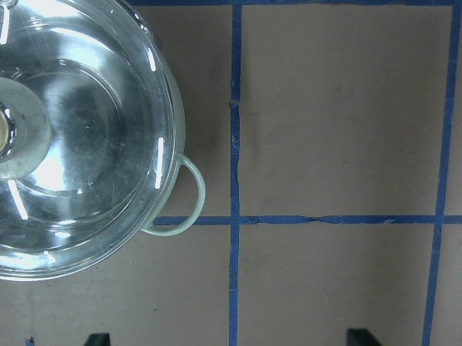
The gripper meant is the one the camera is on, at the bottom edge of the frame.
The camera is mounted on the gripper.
Prompt: fingers to the lid at (88, 175) how far
Use a full sentence.
Response: The distance separating the lid at (88, 175) from the fingertips is 26.5 centimeters.

